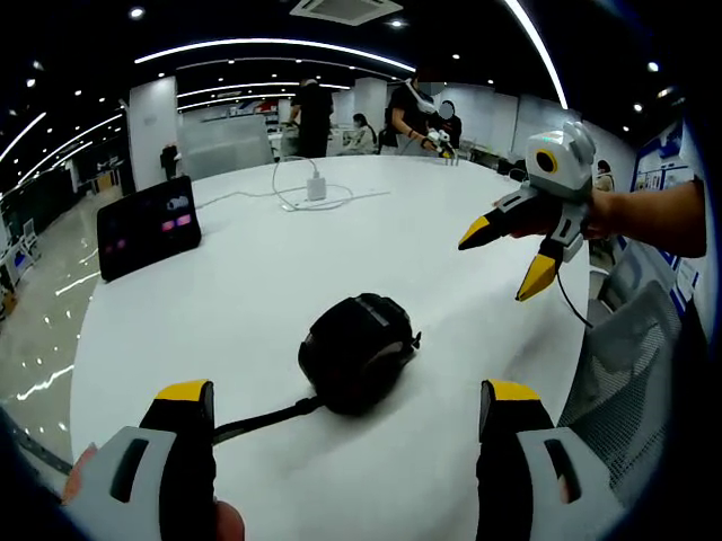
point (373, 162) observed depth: 105cm
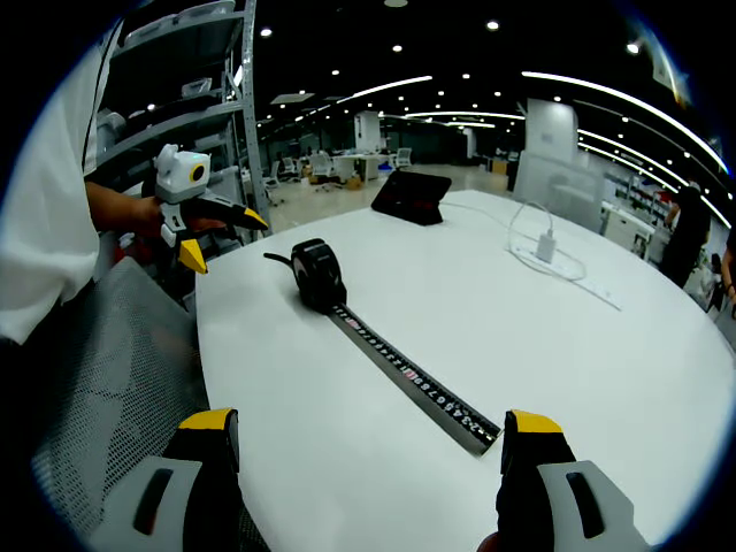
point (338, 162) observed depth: 436cm
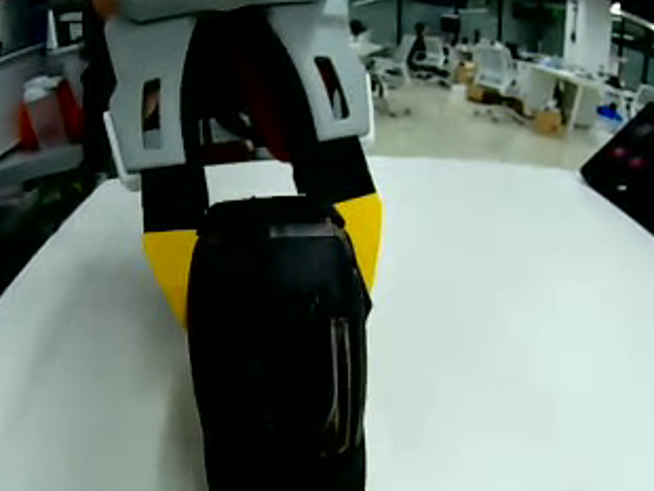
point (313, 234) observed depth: 11cm
